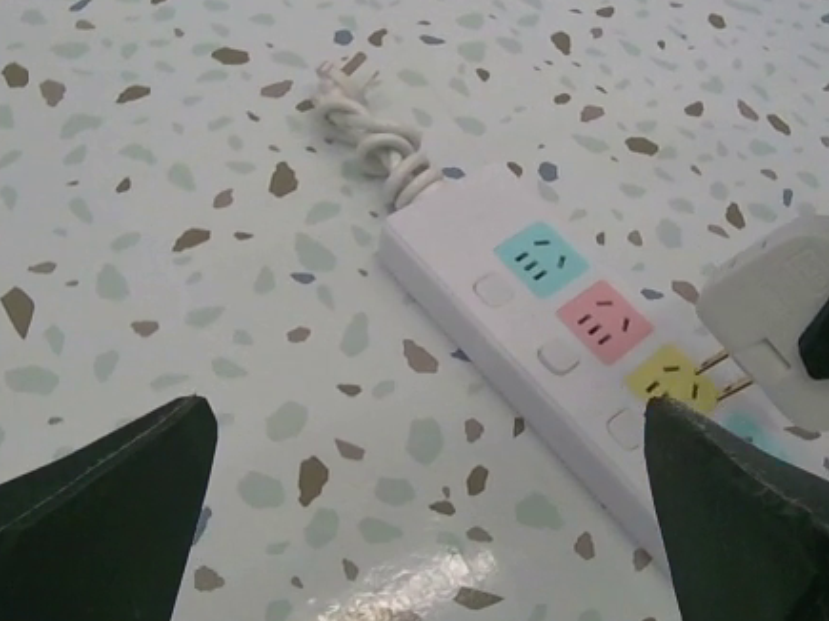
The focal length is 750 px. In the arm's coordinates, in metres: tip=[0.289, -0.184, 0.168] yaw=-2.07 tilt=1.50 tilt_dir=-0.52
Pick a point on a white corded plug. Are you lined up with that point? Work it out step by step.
White corded plug: at (389, 155)
Where the gripper would land if lowered straight down: (370, 615)
Offset right in the image ≈ -0.007 m, after correcting for the viewing angle (in raw pixels, the point is right of the landing spot)
Offset up in the image ≈ 0.214 m
Image right, in the arm's axes = (cos(yaw), sin(yaw)) = (cos(-2.07), sin(-2.07)) = (-0.479, -0.878)
Image up, in the arm's axes = (-sin(yaw), cos(yaw)) = (0.878, -0.479)
Move = offset right × image right + offset up × image up = -0.007 × (-0.479, -0.878) + 0.214 × (0.878, -0.479) = (0.191, -0.096) m
Target = tip + move = (0.289, -0.184) + (0.191, -0.096) = (0.480, -0.280) m
Length of the move = √(0.191² + (-0.096)²) = 0.214 m
Lined up (within 0.02 m)? 0.214 ≥ 0.02, so no
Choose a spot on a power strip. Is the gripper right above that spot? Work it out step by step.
Power strip: at (545, 322)
Where the gripper would land if lowered straight down: (370, 615)
Offset right in the image ≈ 0.067 m
Offset up in the image ≈ 0.116 m
Image right, in the arm's axes = (cos(yaw), sin(yaw)) = (cos(-2.07), sin(-2.07)) = (-0.479, -0.878)
Image up, in the arm's axes = (-sin(yaw), cos(yaw)) = (0.878, -0.479)
Move = offset right × image right + offset up × image up = 0.067 × (-0.479, -0.878) + 0.116 × (0.878, -0.479) = (0.070, -0.114) m
Target = tip + move = (0.289, -0.184) + (0.070, -0.114) = (0.359, -0.298) m
Length of the move = √(0.070² + (-0.114)²) = 0.134 m
Lined up (within 0.02 m)? 0.134 ≥ 0.02, so no
